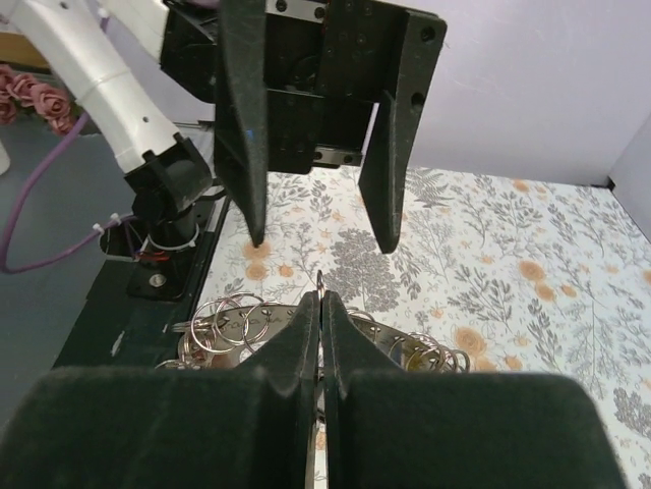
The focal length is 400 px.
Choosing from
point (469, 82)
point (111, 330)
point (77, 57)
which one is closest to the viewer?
point (77, 57)

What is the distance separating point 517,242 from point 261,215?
0.56 meters

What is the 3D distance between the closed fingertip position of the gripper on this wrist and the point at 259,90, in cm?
8.7

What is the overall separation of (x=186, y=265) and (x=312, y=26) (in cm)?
39.1

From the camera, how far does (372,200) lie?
22.0 cm

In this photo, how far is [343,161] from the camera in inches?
9.98

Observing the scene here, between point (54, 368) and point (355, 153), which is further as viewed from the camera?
point (54, 368)

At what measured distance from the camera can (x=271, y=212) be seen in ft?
2.02

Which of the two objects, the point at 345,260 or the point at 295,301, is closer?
the point at 295,301

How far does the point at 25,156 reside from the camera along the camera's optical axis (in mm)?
649

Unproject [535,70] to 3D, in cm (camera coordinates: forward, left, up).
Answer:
(68.3, -36.2, 30.7)

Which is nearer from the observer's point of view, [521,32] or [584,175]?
[521,32]

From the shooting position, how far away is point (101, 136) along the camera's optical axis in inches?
27.99

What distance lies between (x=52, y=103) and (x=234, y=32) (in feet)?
2.23

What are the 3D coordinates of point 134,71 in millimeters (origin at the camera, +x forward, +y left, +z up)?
(696, 336, 311)

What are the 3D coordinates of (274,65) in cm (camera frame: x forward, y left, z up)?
(19.9, 2.6, 9.1)

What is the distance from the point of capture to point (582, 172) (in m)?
0.82

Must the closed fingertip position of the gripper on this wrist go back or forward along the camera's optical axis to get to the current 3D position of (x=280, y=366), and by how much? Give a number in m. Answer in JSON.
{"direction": "back", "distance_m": 0.069}

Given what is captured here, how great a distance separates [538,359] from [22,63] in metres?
0.98

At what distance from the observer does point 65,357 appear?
0.42 metres

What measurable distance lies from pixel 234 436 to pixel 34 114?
90.8 centimetres

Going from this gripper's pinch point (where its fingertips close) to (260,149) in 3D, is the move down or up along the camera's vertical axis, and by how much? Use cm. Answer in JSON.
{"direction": "up", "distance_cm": 6.0}

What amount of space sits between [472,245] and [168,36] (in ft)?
1.62

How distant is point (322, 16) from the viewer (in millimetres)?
192

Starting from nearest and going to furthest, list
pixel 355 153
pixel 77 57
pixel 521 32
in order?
pixel 355 153, pixel 77 57, pixel 521 32

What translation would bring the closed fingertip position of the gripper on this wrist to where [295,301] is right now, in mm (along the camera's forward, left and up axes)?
(355, 37, -46)

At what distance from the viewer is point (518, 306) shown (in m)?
0.54
